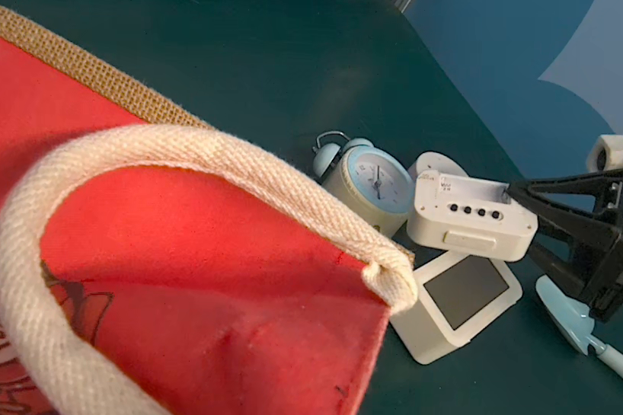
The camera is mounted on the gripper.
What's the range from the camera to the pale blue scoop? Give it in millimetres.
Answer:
Roughly 566mm.
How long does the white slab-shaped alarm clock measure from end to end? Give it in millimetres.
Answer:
Roughly 90mm.
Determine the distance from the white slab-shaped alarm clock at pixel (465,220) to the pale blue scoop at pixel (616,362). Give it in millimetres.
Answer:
Roughly 330mm.
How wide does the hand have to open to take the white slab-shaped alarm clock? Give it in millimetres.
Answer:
Roughly 54mm.
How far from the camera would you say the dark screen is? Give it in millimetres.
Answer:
Roughly 457mm.
